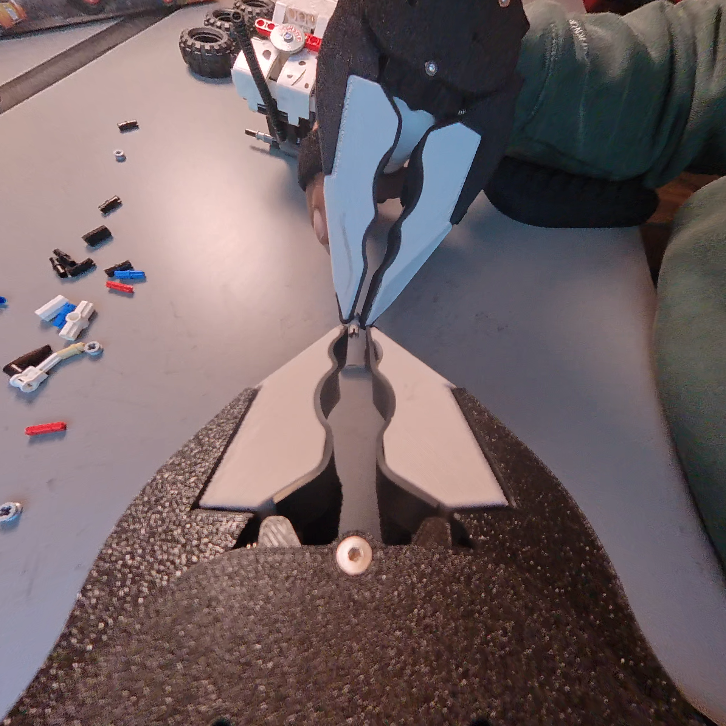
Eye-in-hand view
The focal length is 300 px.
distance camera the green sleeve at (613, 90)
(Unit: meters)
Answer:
The green sleeve at (613, 90) is at a depth of 0.227 m.
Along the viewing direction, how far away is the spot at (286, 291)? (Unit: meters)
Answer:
The spot at (286, 291) sits 0.215 m from the camera.
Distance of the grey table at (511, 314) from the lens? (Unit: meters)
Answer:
Looking through the camera, the grey table at (511, 314) is about 0.234 m away.
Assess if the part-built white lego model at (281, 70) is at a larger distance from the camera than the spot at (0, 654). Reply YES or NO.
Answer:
YES.
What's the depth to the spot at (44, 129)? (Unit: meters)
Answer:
Relative to the camera, the spot at (44, 129) sits at a depth of 0.256 m.
